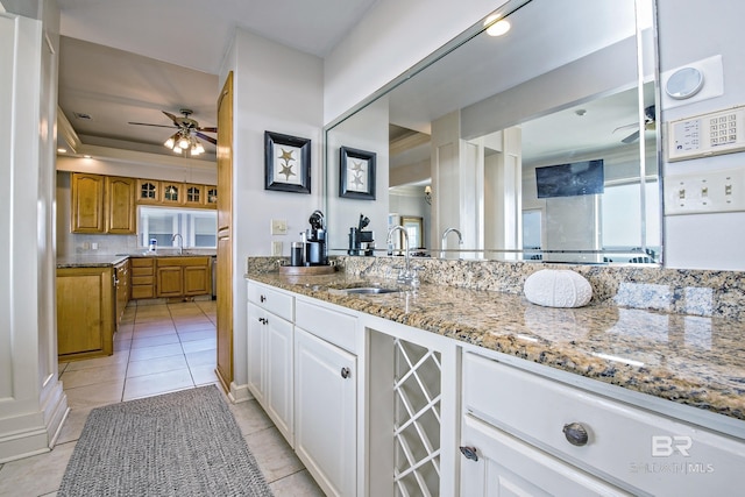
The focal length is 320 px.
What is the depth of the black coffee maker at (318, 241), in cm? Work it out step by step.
Endpoints: (316, 209), (316, 265)
True size ≈ 39.3 cm
Size in the image = 265 − 209 = 56 px
Distance from the camera = focal length × true size ÷ size in the image = 320 × 39.3 ÷ 56 = 224.6 cm
